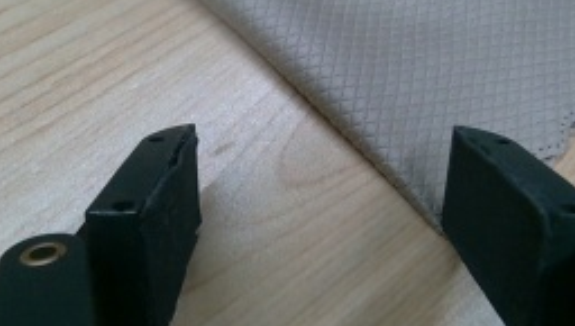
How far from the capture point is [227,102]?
0.120 metres

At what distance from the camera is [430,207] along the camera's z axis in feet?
0.362

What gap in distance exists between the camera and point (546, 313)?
0.227 ft

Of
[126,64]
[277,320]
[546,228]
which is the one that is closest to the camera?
[546,228]

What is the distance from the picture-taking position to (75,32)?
0.415 ft

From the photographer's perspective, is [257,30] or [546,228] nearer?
[546,228]

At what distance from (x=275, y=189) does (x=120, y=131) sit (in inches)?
1.58

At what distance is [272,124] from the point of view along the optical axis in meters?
0.118

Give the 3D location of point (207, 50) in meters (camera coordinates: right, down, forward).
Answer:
(-0.021, -0.029, 0.125)

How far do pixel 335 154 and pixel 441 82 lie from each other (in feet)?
0.112

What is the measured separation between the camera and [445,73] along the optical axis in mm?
125

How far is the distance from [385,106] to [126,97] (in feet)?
0.210

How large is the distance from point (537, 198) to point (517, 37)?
0.254 feet

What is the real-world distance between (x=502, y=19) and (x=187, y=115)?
0.088 metres

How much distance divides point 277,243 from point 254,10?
0.208 ft

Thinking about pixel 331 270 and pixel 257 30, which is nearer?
pixel 331 270

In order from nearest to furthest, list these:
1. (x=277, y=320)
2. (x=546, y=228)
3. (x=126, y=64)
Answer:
(x=546, y=228)
(x=277, y=320)
(x=126, y=64)

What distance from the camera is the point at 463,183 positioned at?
0.283 feet

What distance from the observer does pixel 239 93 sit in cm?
12.1

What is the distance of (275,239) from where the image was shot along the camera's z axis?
10.7 centimetres

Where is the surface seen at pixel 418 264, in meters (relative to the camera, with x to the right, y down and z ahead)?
(0.028, 0.021, 0.106)

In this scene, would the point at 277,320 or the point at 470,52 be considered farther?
the point at 470,52

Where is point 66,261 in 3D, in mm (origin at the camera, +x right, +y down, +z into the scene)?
(-28, 13, 62)
